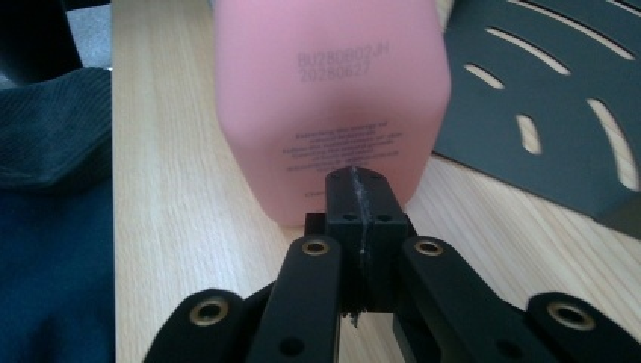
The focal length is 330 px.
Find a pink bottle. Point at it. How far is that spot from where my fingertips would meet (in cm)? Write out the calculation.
Where the fingertips would meet: pixel (345, 200), depth: about 11.2 cm
Pink bottle: pixel (333, 71), depth: about 9.4 cm
Ahead = object depth - fingertip depth = 9.4 - 11.2 = -1.8 cm
Right of the fingertips: about -0.5 cm
Down from the fingertips: about -3.8 cm
Distance = sqrt(ahead^2 + right^2 + down^2) = sqrt((-1.8)^2 + (-0.5)^2 + (-3.8)^2) = 4.2 cm
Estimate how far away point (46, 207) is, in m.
0.18
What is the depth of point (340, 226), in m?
0.08
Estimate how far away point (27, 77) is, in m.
0.35
